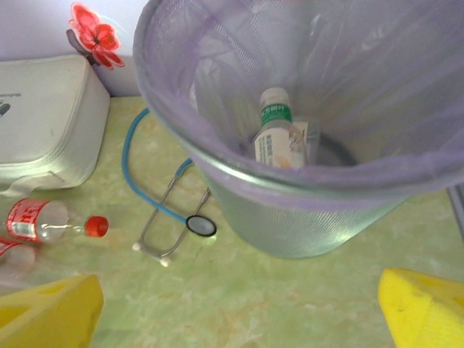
**How far do the fingertips need to slide left or right to match up with the green-labelled bottle near (276, 130) in centimeters? No need to be exact.**
Right 5 centimetres.

**What distance along the pointing axis separates the jaws from the green-labelled bottle near (276, 130) in centimeters? No need to be exact.**
26 centimetres.

